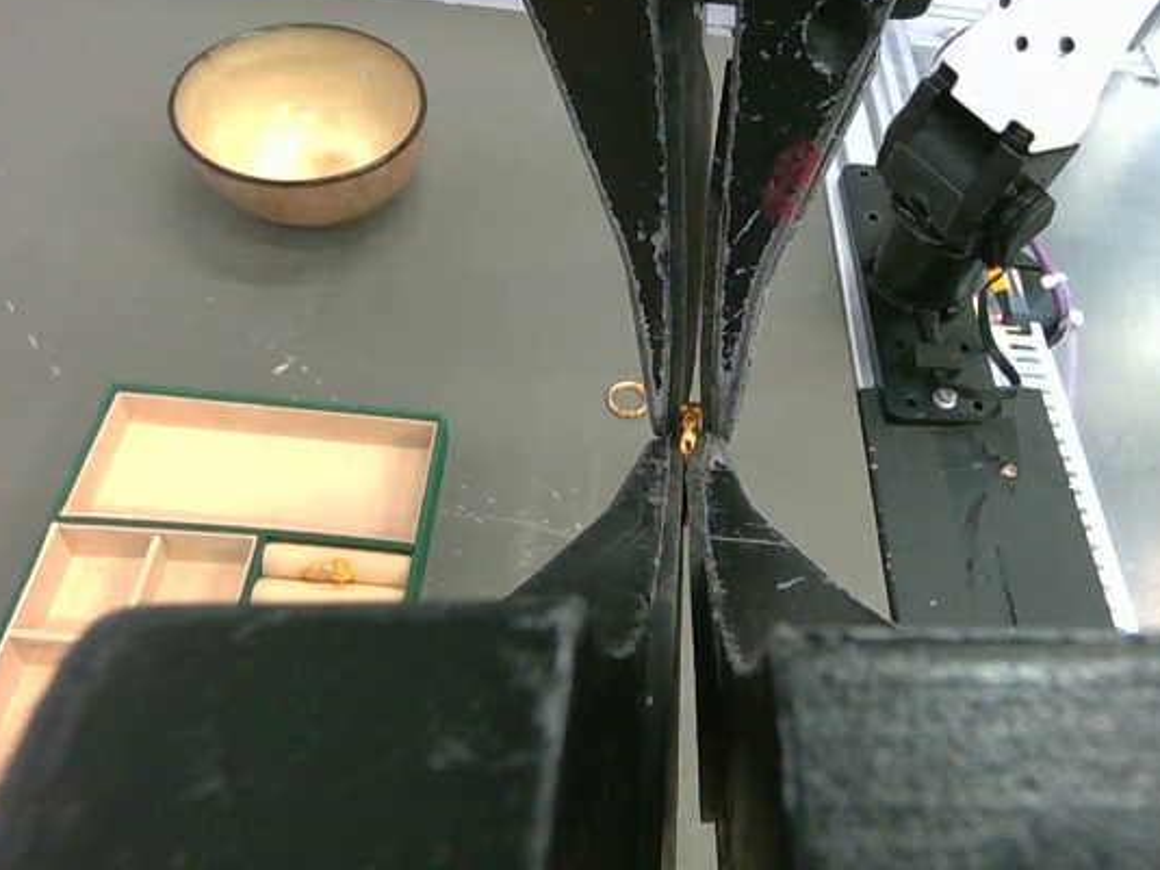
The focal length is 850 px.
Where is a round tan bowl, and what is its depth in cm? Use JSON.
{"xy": [295, 116], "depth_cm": 50.1}
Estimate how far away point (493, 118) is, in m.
0.566
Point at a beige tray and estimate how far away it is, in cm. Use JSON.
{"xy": [172, 458], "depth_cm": 39.7}
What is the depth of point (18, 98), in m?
0.512
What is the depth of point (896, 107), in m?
0.635
